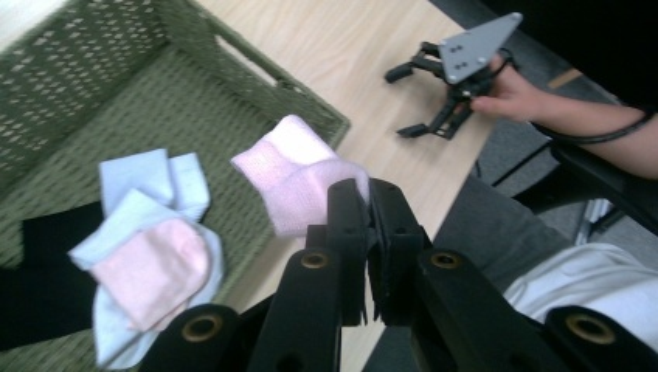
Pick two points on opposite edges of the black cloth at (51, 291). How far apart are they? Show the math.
Physical size ~ 11.8 cm
Endpoints: (51, 214), (51, 337)
Apparent size = 337 - 214 = 123 px
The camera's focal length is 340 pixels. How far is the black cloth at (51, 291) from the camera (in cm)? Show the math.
Depth = focal length * physical size / apparent size = 340 * 11.8 / 123 = 32.6 cm
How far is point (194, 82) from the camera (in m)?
0.415
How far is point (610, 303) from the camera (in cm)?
43.4
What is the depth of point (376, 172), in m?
0.455
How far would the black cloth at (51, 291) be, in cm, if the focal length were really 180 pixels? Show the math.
Depth = focal length * physical size / apparent size = 180 * 11.8 / 123 = 17.3 cm
